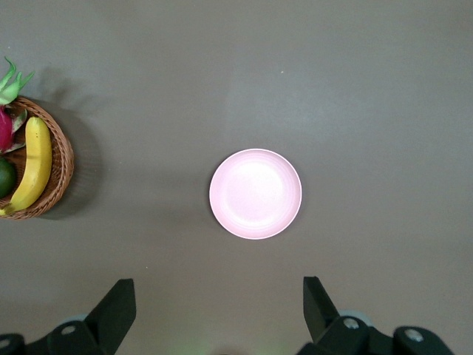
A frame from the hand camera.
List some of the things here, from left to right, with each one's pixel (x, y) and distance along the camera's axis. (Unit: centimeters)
1. green avocado: [8, 177]; 56.9 cm
2. pink dragon fruit: [9, 125]; 53.7 cm
3. yellow banana: [36, 176]; 56.7 cm
4. brown wicker basket: [63, 155]; 54.7 cm
5. pink plate: [256, 194]; 62.8 cm

